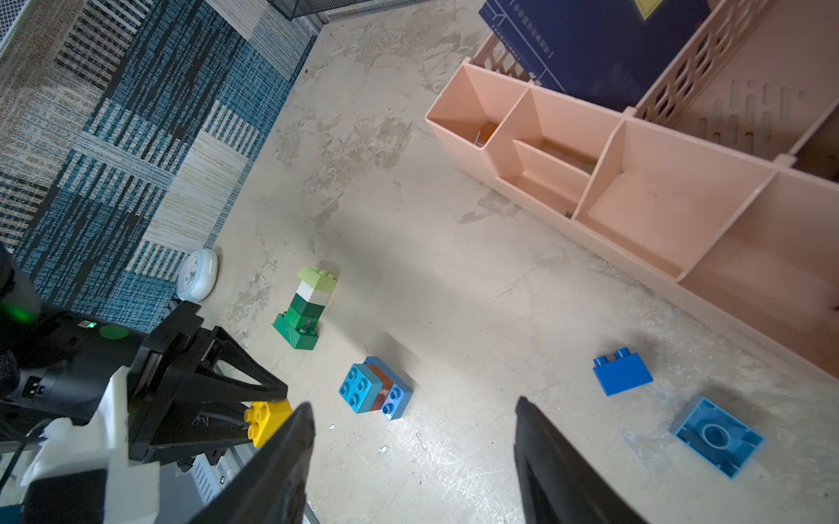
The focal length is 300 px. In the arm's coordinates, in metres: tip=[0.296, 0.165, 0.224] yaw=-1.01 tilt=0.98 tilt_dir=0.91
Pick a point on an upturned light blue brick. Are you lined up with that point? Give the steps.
Upturned light blue brick: at (718, 436)
Spot straight below the gripper: (523, 413)
Error right in the image ≈ 0.123 m
Error up in the image ≈ -0.010 m
Image right, in the arm's axes = (cos(yaw), sin(yaw)) = (cos(-1.01), sin(-1.01)) = (0.532, -0.847)
Image up, in the arm's axes = (-sin(yaw), cos(yaw)) = (0.847, 0.532)
Move = error right × image right + error up × image up = 0.123 × (0.532, -0.847) + (-0.010) × (0.847, 0.532) = (0.057, -0.110) m
Target = tip + move = (0.296, 0.165) + (0.057, -0.110) = (0.353, 0.055) m
Distance to move = √(0.057² + (-0.110)²) = 0.124 m
Lined up (within 0.02 m)? 0.124 ≥ 0.02, so no
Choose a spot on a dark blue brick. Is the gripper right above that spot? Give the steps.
Dark blue brick: at (622, 372)
Spot straight below the gripper: (523, 413)
Error right in the image ≈ 0.079 m
Error up in the image ≈ 0.027 m
Image right, in the arm's axes = (cos(yaw), sin(yaw)) = (cos(-1.01), sin(-1.01)) = (0.532, -0.847)
Image up, in the arm's axes = (-sin(yaw), cos(yaw)) = (0.847, 0.532)
Move = error right × image right + error up × image up = 0.079 × (0.532, -0.847) + 0.027 × (0.847, 0.532) = (0.065, -0.053) m
Target = tip + move = (0.296, 0.165) + (0.065, -0.053) = (0.361, 0.112) m
Distance to move = √(0.065² + (-0.053)²) = 0.084 m
Lined up (within 0.02 m)? 0.084 ≥ 0.02, so no
